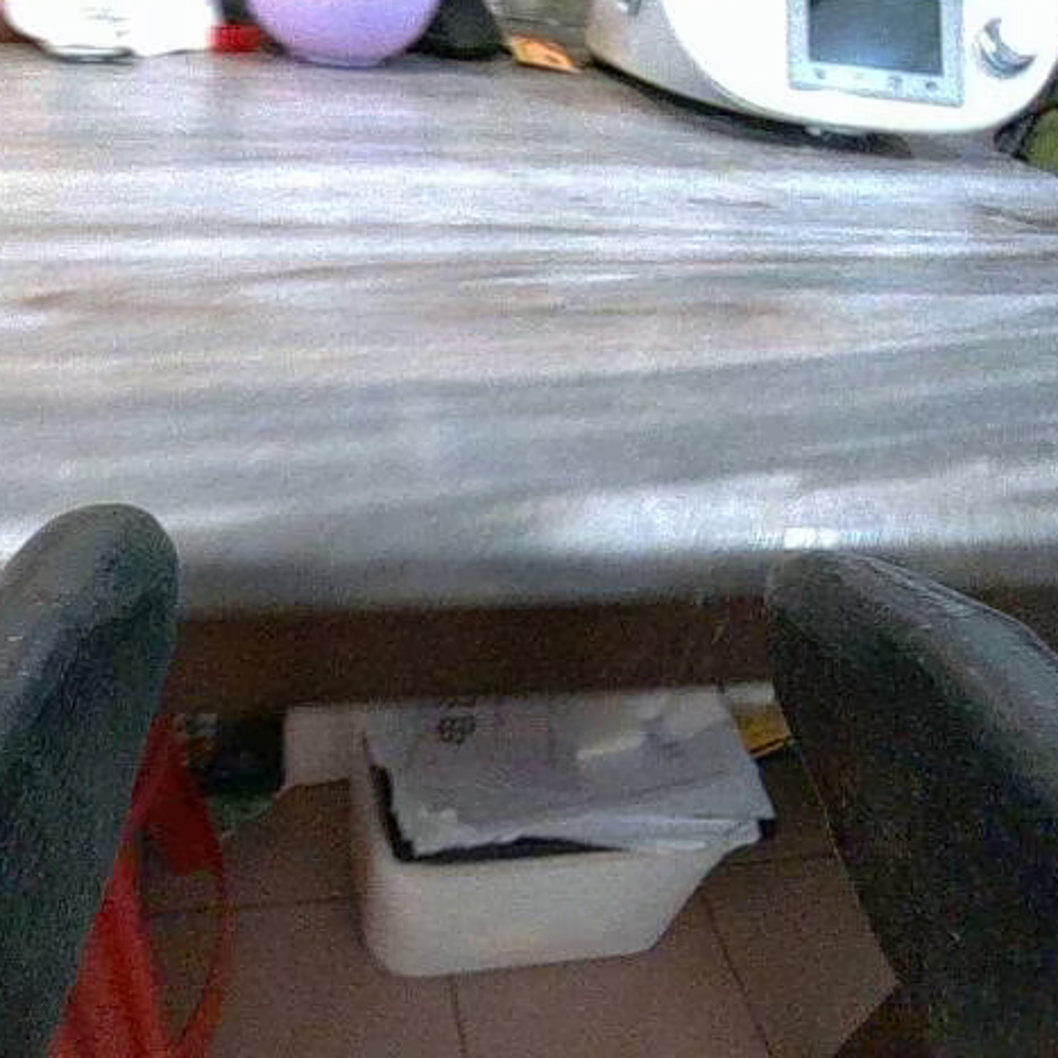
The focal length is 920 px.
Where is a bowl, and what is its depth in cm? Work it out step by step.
Position in the image: (336, 16)
Edge pixels: (257, 19), (429, 19)
Size in the image = 429 − 257 = 172 px
Real size ≈ 11.4 cm
Depth = focal length × real size ÷ size in the image = 920 × 11.4 ÷ 172 = 61.0 cm
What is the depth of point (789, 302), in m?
0.34
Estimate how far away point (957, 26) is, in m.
0.57
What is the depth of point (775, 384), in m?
0.28
